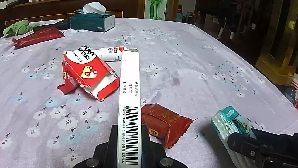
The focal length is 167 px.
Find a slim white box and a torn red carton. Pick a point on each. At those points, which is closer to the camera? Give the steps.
Slim white box: at (129, 109), depth ≈ 10.2 cm
Torn red carton: at (87, 74), depth ≈ 24.1 cm
Compare the depths: 10.2 < 24.1
Closer: slim white box
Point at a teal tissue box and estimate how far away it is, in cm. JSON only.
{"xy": [93, 20], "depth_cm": 52.8}
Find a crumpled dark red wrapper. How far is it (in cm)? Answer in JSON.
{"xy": [166, 123], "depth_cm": 17.2}
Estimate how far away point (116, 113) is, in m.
0.226
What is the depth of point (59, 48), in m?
0.413
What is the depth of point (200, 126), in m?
0.209
